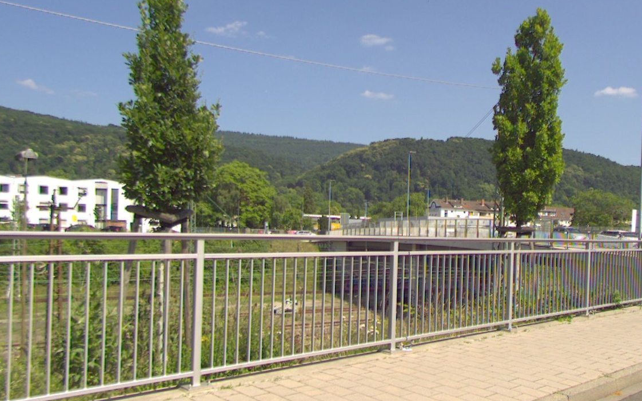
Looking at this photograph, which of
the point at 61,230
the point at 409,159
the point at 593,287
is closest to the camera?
the point at 61,230

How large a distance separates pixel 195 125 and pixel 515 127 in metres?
6.56

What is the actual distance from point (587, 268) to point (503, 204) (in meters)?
1.92

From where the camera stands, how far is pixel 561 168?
10.1 m

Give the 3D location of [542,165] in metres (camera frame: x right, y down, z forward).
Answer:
(4.14, -0.64, 10.34)

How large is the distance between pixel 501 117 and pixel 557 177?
1.49 m

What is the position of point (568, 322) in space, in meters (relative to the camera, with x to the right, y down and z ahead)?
(3.92, 1.85, 8.58)

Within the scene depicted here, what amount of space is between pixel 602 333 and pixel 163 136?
627cm

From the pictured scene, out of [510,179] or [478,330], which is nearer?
[478,330]

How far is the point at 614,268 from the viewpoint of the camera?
33.2 ft

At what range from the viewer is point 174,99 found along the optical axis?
6226 millimetres

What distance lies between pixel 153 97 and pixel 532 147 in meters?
7.09

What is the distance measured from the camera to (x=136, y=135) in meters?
5.97

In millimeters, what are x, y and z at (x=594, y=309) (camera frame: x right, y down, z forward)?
(5176, 1988, 10243)

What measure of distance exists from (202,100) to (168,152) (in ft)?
2.23

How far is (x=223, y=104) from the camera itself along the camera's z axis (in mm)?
6307

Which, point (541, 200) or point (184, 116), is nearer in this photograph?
point (184, 116)

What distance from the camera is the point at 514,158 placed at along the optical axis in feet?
34.2

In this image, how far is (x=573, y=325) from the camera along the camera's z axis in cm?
823

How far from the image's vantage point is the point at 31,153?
20.3m

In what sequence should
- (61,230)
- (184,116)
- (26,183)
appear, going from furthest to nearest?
(26,183) > (184,116) > (61,230)

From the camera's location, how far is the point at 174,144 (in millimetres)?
6137
